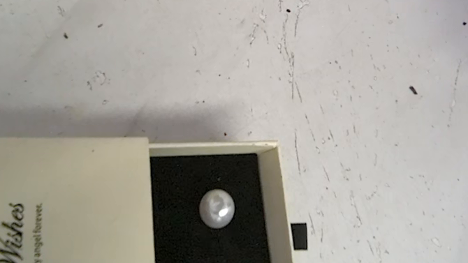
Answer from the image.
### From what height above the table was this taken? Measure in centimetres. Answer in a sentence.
The camera is at 20.1 cm.

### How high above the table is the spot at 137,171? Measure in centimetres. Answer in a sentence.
Its height is 3.5 cm.

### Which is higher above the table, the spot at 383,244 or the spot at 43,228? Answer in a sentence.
It's the spot at 43,228.

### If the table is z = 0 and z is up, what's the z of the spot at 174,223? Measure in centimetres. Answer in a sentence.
Its height is 2.3 cm.

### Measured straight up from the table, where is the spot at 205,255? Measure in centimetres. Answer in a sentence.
It's 2.1 cm up.

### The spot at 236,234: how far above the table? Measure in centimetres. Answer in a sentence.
Its height is 2.3 cm.

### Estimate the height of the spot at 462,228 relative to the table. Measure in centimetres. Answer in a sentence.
It's 0.0 cm up.

